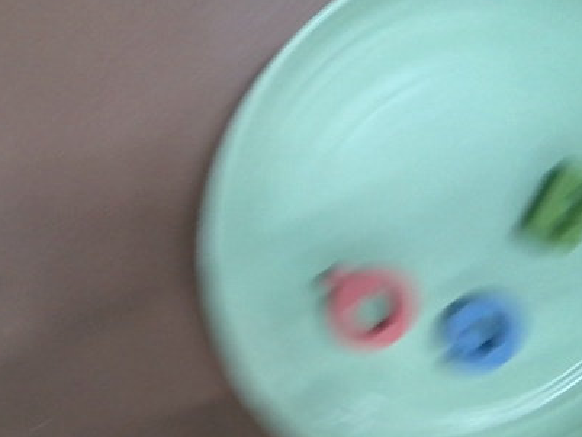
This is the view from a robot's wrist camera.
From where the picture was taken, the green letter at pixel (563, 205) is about 0.213 m away.
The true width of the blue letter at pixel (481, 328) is 0.034 m.
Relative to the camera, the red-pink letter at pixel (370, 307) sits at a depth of 0.220 m.
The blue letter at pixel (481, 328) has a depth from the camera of 0.222 m.
